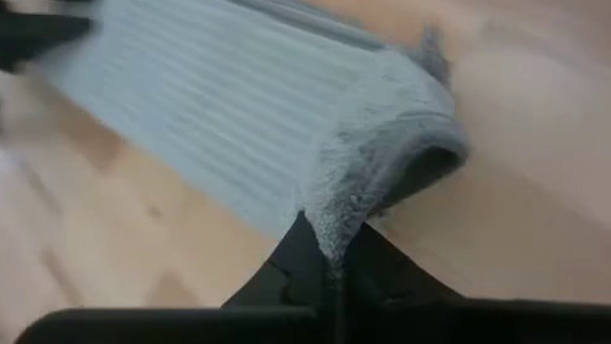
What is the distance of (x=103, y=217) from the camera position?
0.25 metres

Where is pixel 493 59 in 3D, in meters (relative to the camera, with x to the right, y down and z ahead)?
(0.069, -0.042, 0.149)

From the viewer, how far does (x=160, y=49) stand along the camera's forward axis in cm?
22.8

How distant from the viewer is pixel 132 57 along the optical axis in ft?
0.79

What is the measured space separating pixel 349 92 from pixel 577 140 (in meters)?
0.08

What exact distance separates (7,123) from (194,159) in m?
0.22

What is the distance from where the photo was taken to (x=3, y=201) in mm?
309

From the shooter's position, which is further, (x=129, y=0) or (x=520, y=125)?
(x=129, y=0)

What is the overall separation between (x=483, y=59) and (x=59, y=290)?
293mm

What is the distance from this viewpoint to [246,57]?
0.652ft

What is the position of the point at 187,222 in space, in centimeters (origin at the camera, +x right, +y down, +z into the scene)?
(-6.5, 2.8, 21.5)

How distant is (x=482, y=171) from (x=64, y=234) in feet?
0.87

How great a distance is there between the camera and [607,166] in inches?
5.23

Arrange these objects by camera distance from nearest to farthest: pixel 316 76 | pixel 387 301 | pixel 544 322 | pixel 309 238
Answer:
pixel 544 322
pixel 387 301
pixel 309 238
pixel 316 76

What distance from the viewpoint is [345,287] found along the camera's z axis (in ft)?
0.26

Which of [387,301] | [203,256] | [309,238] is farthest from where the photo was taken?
[203,256]

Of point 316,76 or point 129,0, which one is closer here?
point 316,76

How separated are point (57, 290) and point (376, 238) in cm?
26.9

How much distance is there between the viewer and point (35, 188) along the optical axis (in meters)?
0.29

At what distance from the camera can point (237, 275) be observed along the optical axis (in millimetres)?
198

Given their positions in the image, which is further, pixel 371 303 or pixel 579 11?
pixel 579 11

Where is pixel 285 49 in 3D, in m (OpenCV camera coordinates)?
(-0.010, -0.059, 0.188)

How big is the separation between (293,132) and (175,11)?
112mm
